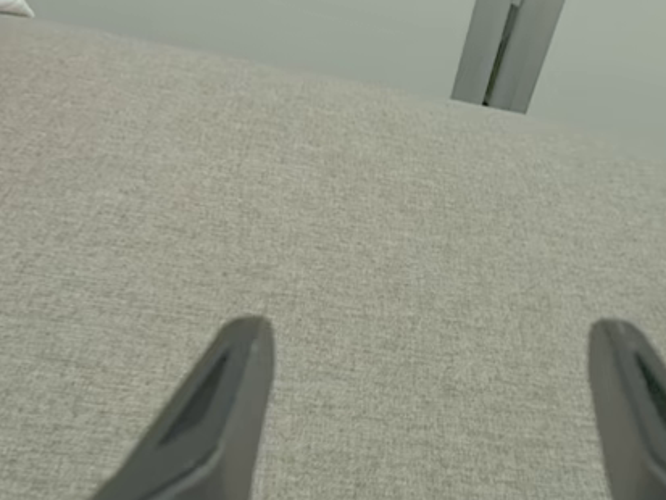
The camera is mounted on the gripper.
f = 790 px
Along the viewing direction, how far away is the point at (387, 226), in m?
0.299m
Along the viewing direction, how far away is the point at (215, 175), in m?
0.311m
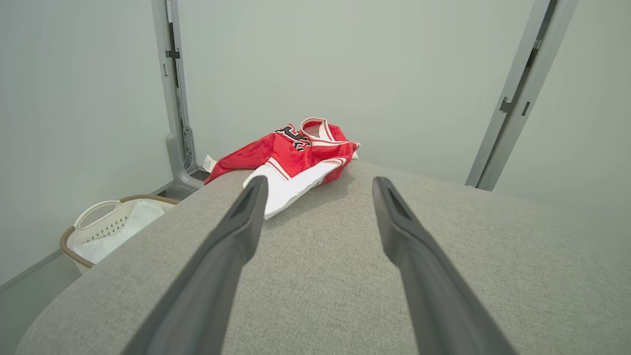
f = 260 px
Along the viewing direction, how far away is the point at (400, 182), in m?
0.459m
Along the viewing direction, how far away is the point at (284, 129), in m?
0.503m
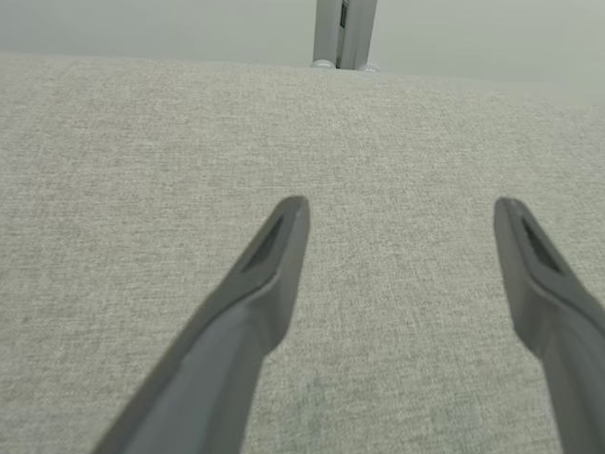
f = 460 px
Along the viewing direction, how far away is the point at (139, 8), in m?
0.562m
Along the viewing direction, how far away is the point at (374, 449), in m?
0.136m
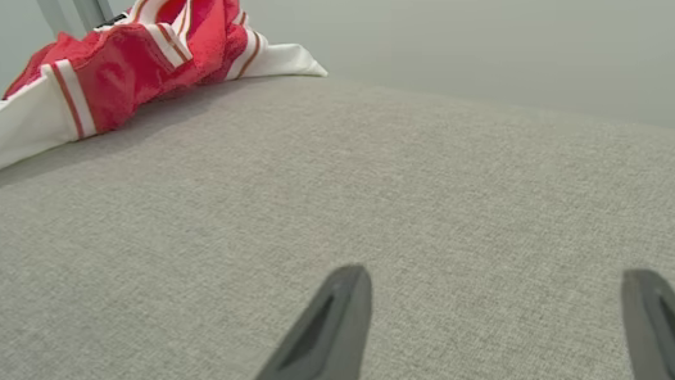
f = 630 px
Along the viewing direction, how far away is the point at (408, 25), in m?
0.811m
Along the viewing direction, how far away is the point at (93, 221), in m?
0.385m
